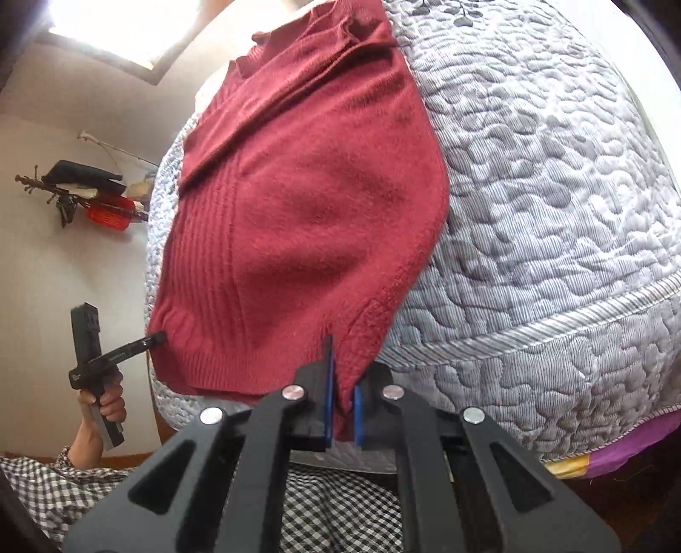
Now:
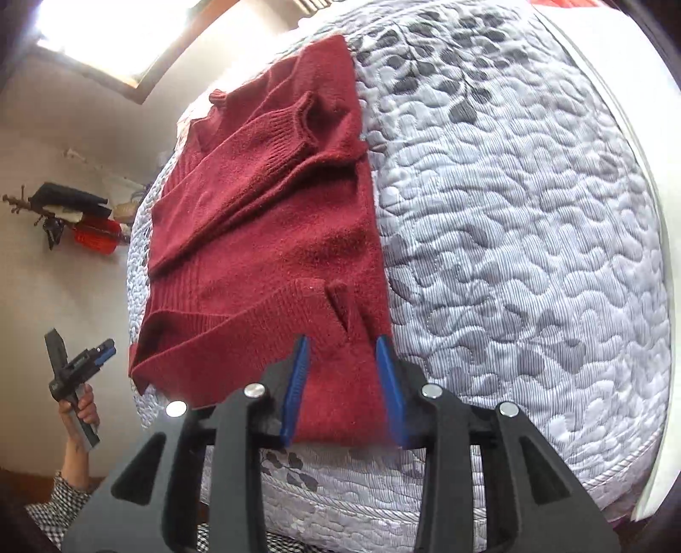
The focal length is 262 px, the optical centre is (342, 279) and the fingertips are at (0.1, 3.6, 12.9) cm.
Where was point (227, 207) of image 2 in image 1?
[277, 95]
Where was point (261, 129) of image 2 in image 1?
[307, 45]
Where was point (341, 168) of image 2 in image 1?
[379, 52]
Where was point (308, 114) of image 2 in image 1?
[349, 27]
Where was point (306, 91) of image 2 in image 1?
[346, 15]
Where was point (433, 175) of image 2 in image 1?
[447, 49]
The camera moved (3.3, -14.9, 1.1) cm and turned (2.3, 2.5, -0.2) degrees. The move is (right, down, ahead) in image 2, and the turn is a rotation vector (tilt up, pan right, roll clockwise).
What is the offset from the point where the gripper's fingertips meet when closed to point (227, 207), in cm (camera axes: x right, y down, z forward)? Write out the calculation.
Same point in image 1: (277, 95)
Lens distortion: too large to triangulate
Depth by eye ≈ 26.9 cm
Right of the camera ≈ -13.0 cm
Down from the camera ≈ -8.2 cm
From the fingertips = (right, down, depth) - fingertips = (-13.0, -8.2, 26.9) - (0.1, 3.6, 12.9) = (-13.1, -11.8, 14.0) cm
Between the fingers? no
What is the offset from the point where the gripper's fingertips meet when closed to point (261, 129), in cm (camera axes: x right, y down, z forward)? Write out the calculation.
Same point in image 1: (307, 45)
Lens distortion: too large to triangulate
Depth by eye ≈ 25.4 cm
Right of the camera ≈ -9.3 cm
Down from the camera ≈ -17.2 cm
From the fingertips = (right, down, depth) - fingertips = (-9.3, -17.2, 25.4) - (0.1, 3.6, 12.9) = (-9.4, -20.8, 12.5) cm
Between the fingers? no
